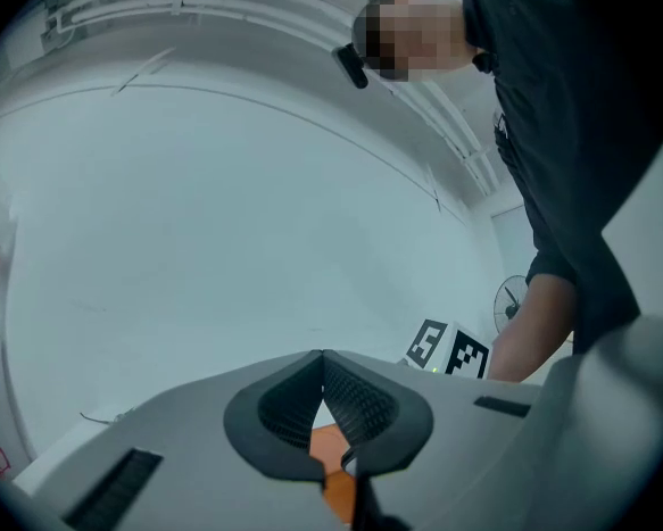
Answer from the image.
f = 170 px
Distance from camera: which is greater, pixel 388,122 or pixel 276,290?
Options: pixel 388,122 | pixel 276,290
Answer: pixel 388,122
What's the camera depth reading for pixel 164,240?
Options: 38.3 cm | 22.6 cm
Answer: 38.3 cm
Is the camera closer to pixel 346,308 than to pixel 187,243?
Options: No | Yes
Answer: No
How far do you reckon pixel 276,290 is from pixel 187,243?
Options: 14.8 cm | 31.9 cm
Answer: 31.9 cm
depth from camera for pixel 200,181
Options: 75.5 cm | 122.3 cm | 46.6 cm | 197.9 cm
Answer: 46.6 cm
Pixel 272,290 is how far from the camera?
Options: 13.1 cm | 52.8 cm | 26.3 cm
Answer: 52.8 cm
What is the Euclidean distance between pixel 200,181 and pixel 346,308?
Options: 38.8 cm | 70.8 cm | 129.2 cm | 21.2 cm
Answer: 70.8 cm
